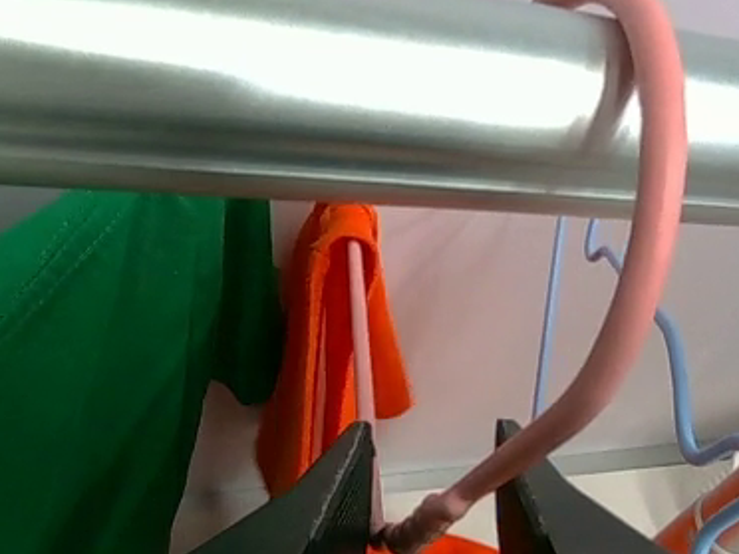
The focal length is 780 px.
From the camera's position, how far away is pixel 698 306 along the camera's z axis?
0.54m

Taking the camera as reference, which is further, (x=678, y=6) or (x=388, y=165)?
(x=678, y=6)

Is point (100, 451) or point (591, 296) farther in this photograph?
point (591, 296)

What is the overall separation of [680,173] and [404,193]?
0.087 feet

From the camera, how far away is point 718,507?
0.19 m

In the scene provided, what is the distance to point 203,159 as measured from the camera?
0.07 metres

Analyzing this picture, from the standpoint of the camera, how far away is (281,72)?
2.59 inches

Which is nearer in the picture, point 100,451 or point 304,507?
point 304,507

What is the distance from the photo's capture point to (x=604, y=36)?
3.04 inches

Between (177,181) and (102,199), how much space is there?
0.14m

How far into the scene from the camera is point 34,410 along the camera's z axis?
0.628 feet

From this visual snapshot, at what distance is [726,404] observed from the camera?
2.216ft

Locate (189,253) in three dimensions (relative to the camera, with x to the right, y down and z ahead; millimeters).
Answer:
(-58, -7, 260)

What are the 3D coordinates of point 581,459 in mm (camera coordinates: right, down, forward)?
(191, 165, 678)

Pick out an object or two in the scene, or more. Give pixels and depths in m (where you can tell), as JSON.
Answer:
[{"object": "metal rail", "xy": [195, 82], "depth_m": 0.064}, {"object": "light blue hanger", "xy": [680, 402]}, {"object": "pink hanger", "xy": [640, 221]}]

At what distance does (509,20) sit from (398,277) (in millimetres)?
367

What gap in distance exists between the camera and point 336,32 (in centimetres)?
6.7

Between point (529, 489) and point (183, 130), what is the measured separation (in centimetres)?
6.9
